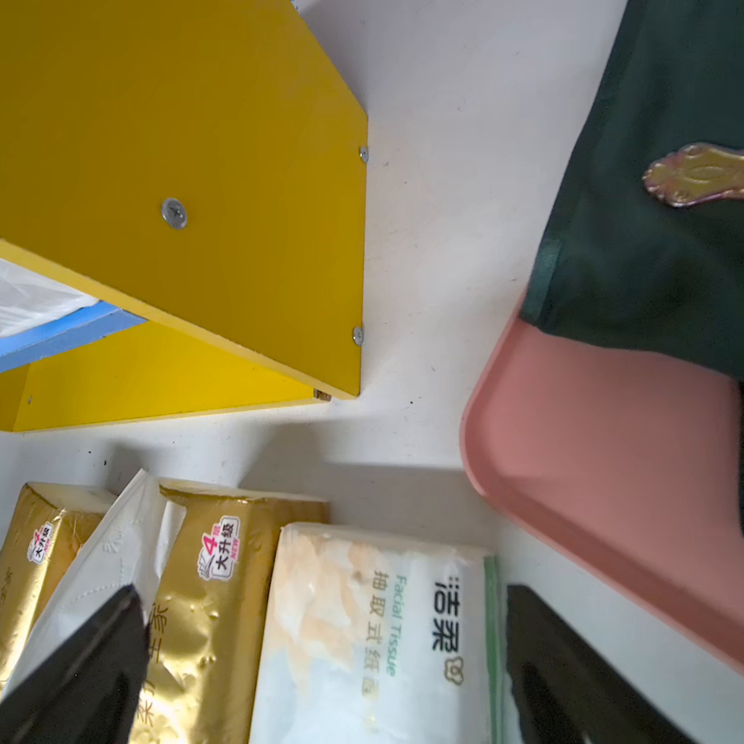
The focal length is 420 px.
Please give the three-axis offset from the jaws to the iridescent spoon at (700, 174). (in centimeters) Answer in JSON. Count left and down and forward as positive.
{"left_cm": -15.1, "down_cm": -7.8, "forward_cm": 12.0}

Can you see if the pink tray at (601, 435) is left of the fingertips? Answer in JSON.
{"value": false}

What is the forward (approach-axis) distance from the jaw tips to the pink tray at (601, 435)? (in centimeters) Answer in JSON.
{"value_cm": 8.1}

